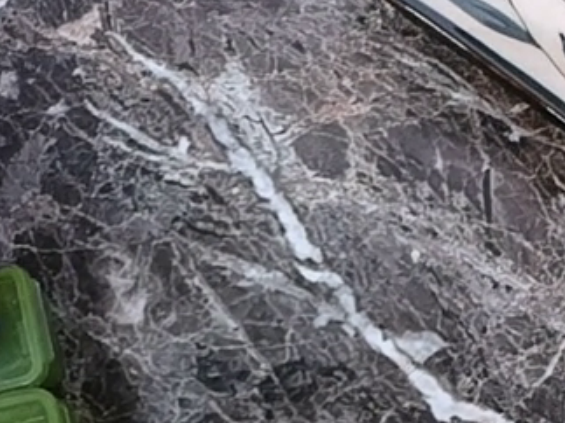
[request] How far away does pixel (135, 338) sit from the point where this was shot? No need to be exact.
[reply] 15cm
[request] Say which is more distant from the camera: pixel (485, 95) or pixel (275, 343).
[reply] pixel (485, 95)
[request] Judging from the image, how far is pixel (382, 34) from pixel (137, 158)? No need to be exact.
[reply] 9cm
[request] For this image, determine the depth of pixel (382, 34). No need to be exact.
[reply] 18cm
